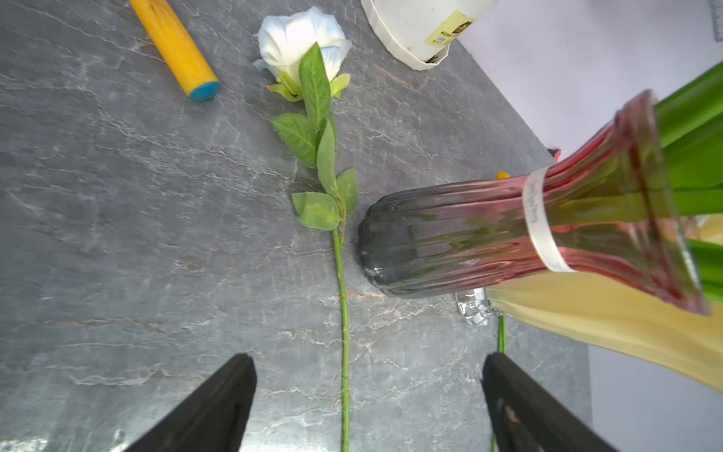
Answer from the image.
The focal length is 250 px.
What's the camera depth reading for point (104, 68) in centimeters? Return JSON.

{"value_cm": 17.3}

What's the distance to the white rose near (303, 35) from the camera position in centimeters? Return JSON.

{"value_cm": 20.6}

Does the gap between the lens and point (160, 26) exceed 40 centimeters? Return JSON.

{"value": false}

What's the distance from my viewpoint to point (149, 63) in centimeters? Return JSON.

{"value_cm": 18.8}

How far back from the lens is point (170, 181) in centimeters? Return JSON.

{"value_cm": 18.5}

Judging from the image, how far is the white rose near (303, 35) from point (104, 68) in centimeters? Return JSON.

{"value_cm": 14.0}

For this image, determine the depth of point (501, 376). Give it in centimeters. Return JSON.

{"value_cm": 8.4}

